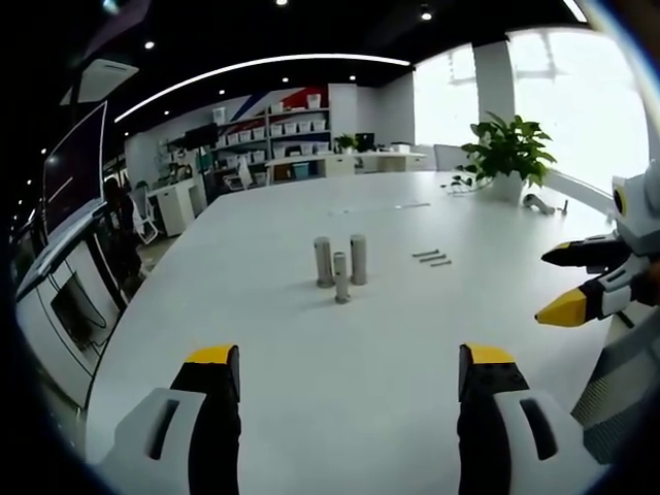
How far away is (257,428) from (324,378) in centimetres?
7.6

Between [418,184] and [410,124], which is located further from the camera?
[410,124]

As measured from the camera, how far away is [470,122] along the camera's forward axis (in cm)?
240.4

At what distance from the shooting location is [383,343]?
20.1cm

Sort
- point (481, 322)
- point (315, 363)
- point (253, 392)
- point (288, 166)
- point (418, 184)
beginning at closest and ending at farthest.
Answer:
point (253, 392) < point (315, 363) < point (481, 322) < point (418, 184) < point (288, 166)

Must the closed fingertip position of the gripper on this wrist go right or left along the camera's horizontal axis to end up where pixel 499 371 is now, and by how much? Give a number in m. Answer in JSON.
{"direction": "right", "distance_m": 0.065}

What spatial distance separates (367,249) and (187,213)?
3.422m

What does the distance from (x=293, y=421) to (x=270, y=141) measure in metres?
5.293

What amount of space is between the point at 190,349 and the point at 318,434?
0.171m

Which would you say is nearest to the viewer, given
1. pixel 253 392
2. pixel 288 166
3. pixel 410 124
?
pixel 253 392

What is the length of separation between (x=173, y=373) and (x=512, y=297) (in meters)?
0.425

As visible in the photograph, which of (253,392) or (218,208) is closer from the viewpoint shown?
(253,392)

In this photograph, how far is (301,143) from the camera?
4.583 meters

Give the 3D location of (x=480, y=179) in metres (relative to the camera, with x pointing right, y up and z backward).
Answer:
(0.501, 0.267, -0.657)

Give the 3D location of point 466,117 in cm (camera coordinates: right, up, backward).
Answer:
(185.9, 204.5, -243.8)

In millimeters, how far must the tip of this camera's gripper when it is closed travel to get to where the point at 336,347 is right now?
92

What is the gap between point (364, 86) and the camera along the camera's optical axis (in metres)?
4.402

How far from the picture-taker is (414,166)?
3.055 m

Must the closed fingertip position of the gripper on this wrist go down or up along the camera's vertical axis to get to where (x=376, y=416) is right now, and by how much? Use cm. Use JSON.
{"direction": "down", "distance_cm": 6.9}

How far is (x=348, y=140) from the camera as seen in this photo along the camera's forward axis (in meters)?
3.039

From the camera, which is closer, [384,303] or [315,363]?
[315,363]

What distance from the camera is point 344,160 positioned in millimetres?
2726

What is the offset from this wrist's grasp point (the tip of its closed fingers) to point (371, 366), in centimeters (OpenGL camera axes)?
(2.2, -4.5, -6.2)

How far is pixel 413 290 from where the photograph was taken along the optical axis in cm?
27.0

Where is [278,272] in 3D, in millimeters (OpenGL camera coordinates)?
(-98, -31, -323)

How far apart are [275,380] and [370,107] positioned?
5.961 metres

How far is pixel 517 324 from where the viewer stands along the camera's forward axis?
190 millimetres
